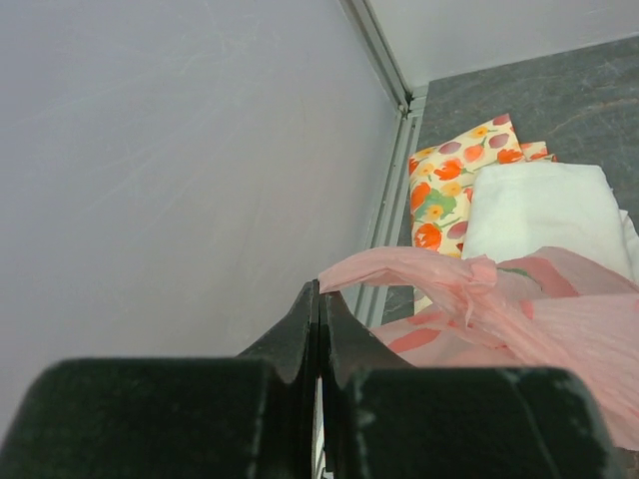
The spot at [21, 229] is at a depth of 26 centimeters.
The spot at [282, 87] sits 48 centimeters from the camera.
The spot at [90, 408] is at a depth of 3 centimeters.
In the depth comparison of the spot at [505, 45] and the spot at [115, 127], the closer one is the spot at [115, 127].
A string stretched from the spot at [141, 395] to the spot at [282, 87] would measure 49 centimeters.
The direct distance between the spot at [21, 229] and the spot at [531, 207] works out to 48 centimeters.
